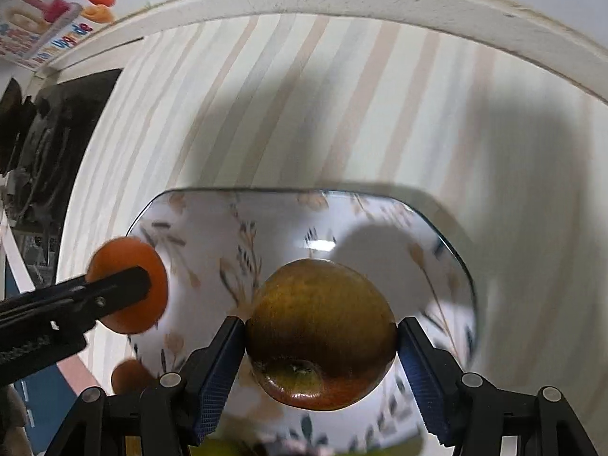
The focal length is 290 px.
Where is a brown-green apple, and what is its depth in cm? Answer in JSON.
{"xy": [320, 332], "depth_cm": 9.4}
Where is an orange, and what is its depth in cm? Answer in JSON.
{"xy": [131, 260], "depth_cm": 14.6}
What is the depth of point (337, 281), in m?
0.105
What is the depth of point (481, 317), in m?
0.160
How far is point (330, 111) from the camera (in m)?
0.198
